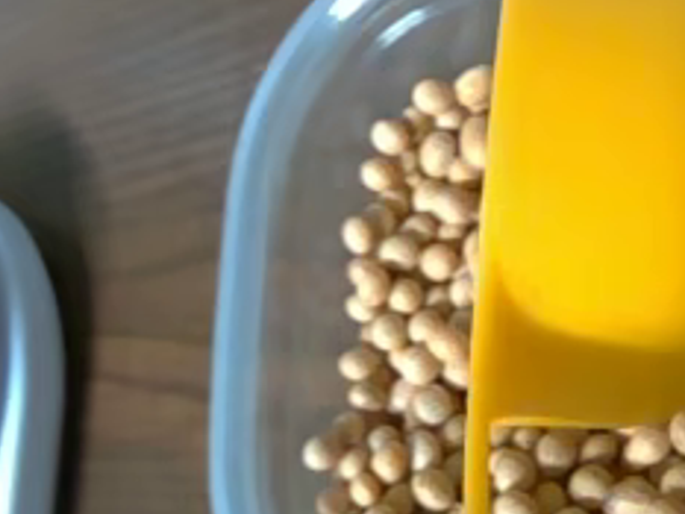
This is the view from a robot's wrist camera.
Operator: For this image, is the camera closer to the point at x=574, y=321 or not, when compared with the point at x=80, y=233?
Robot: Yes
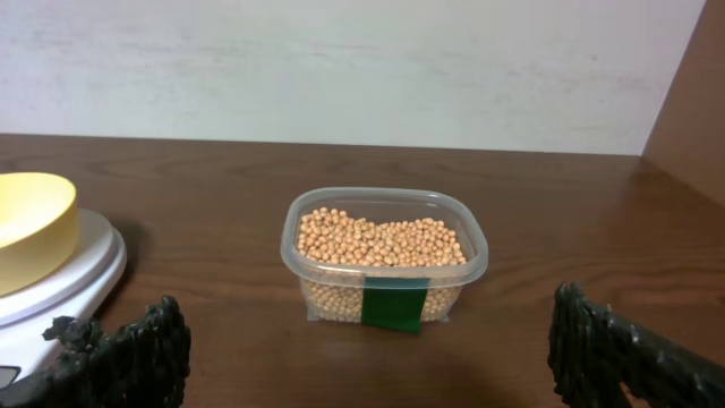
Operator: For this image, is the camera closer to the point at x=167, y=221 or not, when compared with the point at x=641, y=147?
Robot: Yes
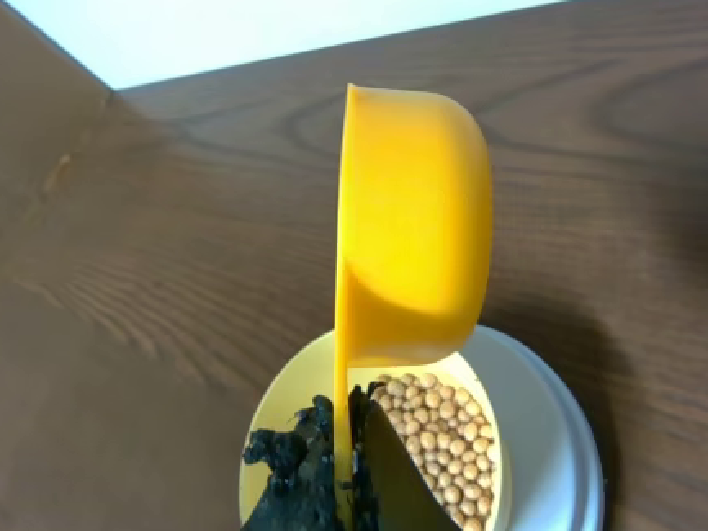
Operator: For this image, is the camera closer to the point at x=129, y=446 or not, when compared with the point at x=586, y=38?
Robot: No
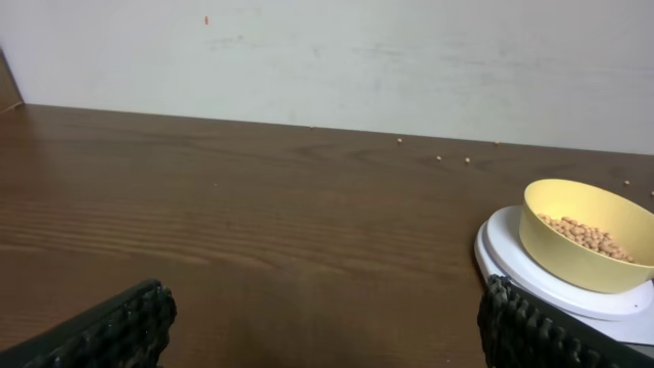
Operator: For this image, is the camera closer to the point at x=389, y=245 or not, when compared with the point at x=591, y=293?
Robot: No
